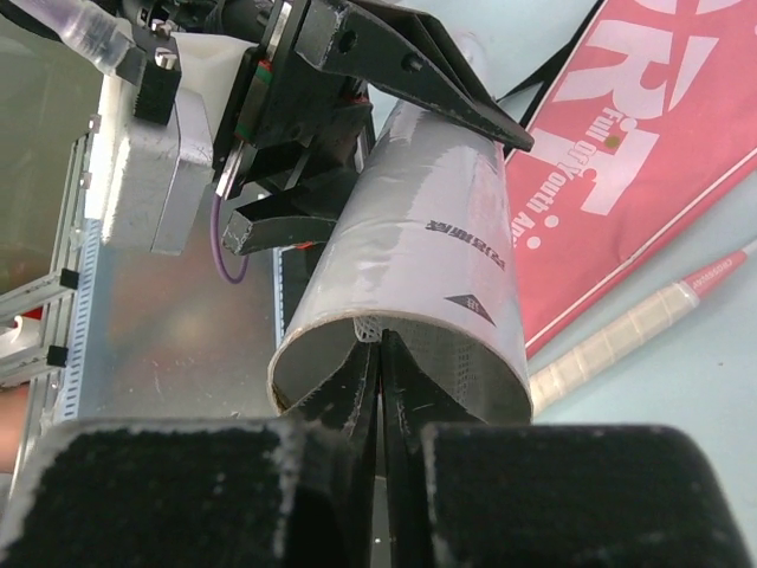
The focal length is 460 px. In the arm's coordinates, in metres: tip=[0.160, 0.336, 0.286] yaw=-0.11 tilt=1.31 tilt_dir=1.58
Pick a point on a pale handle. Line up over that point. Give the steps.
Pale handle: pixel (668, 304)
Spot straight below the gripper: (380, 339)
Offset right in the image ≈ 0.120 m
Offset up in the image ≈ 0.075 m
Image right, in the arm's axes = (cos(yaw), sin(yaw)) = (cos(-0.11), sin(-0.11)) = (0.994, -0.110)
Image up, in the arm's axes = (-sin(yaw), cos(yaw)) = (0.110, 0.994)
Move = offset right × image right + offset up × image up = 0.120 × (0.994, -0.110) + 0.075 × (0.110, 0.994) = (0.128, 0.061) m
New position = tip + move = (0.160, 0.336) + (0.128, 0.061) = (0.288, 0.397) m
Length of the move = √(0.128² + 0.061²) = 0.142 m
Already lined up (within 0.02 m)? 0.142 ≥ 0.02, so no
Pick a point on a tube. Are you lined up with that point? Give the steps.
Tube: pixel (83, 24)
Spot straight below the gripper: (380, 339)
Offset right in the image ≈ -0.033 m
Offset up in the image ≈ 0.056 m
Image right, in the arm's axes = (cos(yaw), sin(yaw)) = (cos(-0.11), sin(-0.11)) = (0.994, -0.110)
Image up, in the arm's axes = (-sin(yaw), cos(yaw)) = (0.110, 0.994)
Move = offset right × image right + offset up × image up = -0.033 × (0.994, -0.110) + 0.056 × (0.110, 0.994) = (-0.027, 0.059) m
New position = tip + move = (0.160, 0.336) + (-0.027, 0.059) = (0.133, 0.395) m
Length of the move = √((-0.027)² + 0.059²) = 0.065 m
Lined up (within 0.02 m)? 0.065 ≥ 0.02, so no
